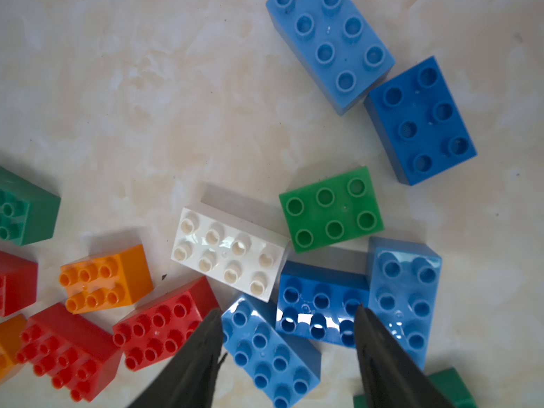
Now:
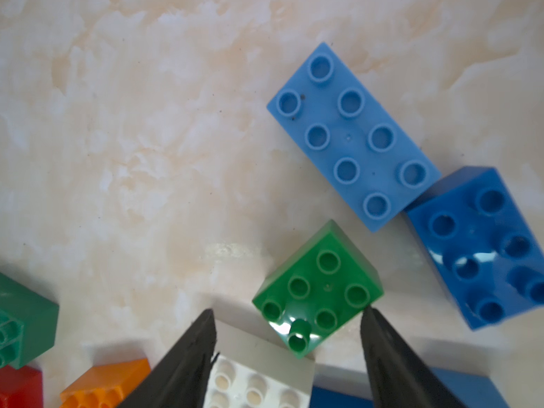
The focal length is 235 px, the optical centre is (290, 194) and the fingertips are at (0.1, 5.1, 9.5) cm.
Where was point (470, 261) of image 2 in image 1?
[410, 122]
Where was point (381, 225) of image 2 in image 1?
[348, 99]
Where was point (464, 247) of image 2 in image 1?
[408, 116]
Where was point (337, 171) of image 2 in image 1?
[318, 53]
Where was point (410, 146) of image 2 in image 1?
[373, 33]
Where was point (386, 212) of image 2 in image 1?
[352, 86]
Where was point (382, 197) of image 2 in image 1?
[350, 74]
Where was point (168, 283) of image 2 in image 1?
[167, 174]
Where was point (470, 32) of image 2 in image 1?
out of view
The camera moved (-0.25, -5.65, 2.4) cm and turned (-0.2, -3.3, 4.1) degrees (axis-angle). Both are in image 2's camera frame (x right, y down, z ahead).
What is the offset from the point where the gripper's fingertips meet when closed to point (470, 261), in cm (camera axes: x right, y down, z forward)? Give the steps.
Match in image 1: (410, 122)
Lens distortion: small
Without the rotation = (410, 122) rotated by (0.2, 3.3, -4.1) degrees = (422, 110)
Parallax in y = 110 − 261 = -151 px
Pixels from centre = 110 − 194 = -84 px
Depth = (focal length × move down − pixels from centre × move ahead) ÷ parallax = (235 × (-5.65) − (-84) × 2.4) ÷ (-151) = (-1327.75 − (-201.6)) ÷ (-151) = -1126.15 ÷ (-151) = 7.5 cm
Right of the camera = (x − centre x) × depth ÷ focal length = (470 − 290) × 7.5 ÷ 235 = 5.7 cm
Down from the camera = (y − centre y) × depth ÷ focal length = (261 − 194) × 7.5 ÷ 235 = 2.1 cm
From the fingertips = (right, down, depth) − fingertips = (5.7, 2.1, 7.5) − (0.1, 5.1, 9.5) = (5.6, -3.0, -2.0) cm
Between the fingers? no
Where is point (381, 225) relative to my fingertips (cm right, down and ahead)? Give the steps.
Match in image 1: (348, 99)
Lens distortion: small
Without the rotation = (348, 99) rotated by (0.2, 3.3, -4.1) degrees = (356, 92)
Parallax in y = 92 − 225 = -133 px
Pixels from centre = 92 − 194 = -102 px
Depth = (focal length × move down − pixels from centre × move ahead) ÷ parallax = (235 × (-5.65) − (-102) × 2.4) ÷ (-133) = (-1327.75 − (-244.8)) ÷ (-133) = -1082.95 ÷ (-133) = 8.1 cm
Right of the camera = (x − centre x) × depth ÷ focal length = (381 − 290) × 8.1 ÷ 235 = 3.1 cm
Down from the camera = (y − centre y) × depth ÷ focal length = (225 − 194) × 8.1 ÷ 235 = 1.1 cm
From the fingertips = (right, down, depth) − fingertips = (3.1, 1.1, 8.1) − (0.1, 5.1, 9.5) = (3.0, -4.0, -1.4) cm
Between the fingers? no
